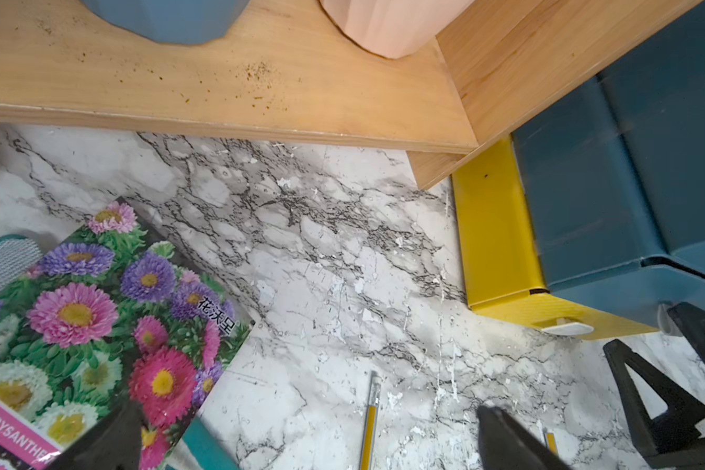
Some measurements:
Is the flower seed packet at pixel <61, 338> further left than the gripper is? Yes.
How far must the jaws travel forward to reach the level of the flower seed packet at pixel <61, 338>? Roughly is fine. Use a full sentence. For the fingertips to be even with the flower seed packet at pixel <61, 338>, the arm must advance 7 cm.
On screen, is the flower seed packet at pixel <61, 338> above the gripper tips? Yes.
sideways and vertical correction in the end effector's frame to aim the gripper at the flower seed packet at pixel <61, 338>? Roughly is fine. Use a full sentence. To center the flower seed packet at pixel <61, 338> on the tool axis, the gripper moves 12 cm left and 4 cm down.
